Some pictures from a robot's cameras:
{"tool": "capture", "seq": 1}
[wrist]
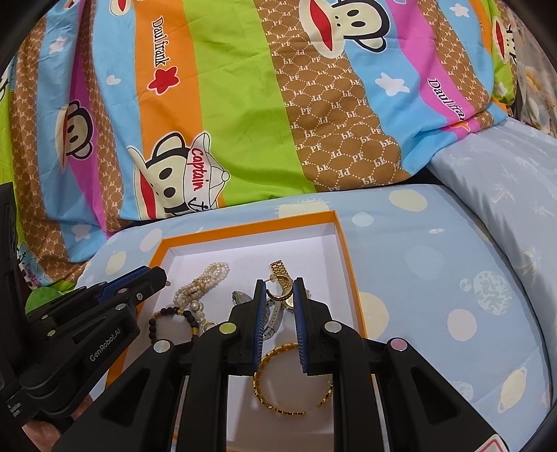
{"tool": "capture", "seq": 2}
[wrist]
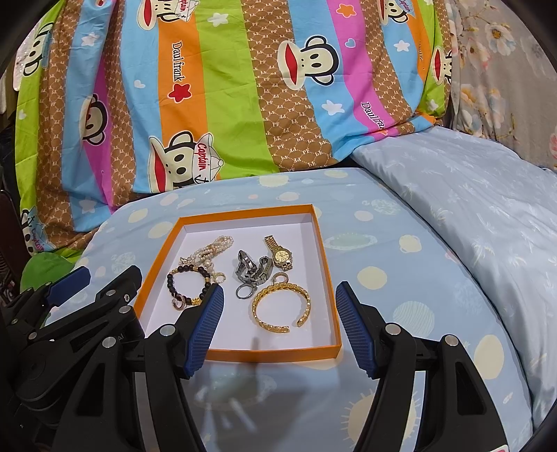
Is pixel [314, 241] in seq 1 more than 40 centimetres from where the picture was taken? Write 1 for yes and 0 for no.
0

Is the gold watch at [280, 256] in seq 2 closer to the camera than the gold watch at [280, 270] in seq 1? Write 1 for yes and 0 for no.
0

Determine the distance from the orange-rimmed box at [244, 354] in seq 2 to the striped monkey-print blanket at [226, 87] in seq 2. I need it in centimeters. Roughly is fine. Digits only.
62

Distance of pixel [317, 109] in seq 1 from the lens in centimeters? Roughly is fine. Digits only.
30

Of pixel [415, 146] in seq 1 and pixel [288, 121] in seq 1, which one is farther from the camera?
pixel [288, 121] in seq 1

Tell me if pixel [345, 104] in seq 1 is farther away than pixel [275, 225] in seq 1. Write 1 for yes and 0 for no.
1

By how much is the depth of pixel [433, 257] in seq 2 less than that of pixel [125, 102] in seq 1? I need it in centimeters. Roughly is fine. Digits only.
6

